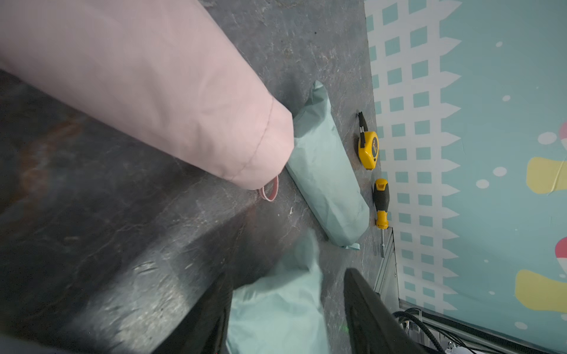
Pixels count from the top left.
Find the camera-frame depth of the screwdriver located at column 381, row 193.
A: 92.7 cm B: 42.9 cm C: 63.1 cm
B
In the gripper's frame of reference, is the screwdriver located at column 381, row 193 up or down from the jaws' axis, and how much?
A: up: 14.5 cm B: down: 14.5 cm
B
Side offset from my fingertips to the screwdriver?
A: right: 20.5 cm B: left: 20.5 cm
A
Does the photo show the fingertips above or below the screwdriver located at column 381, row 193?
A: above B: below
B
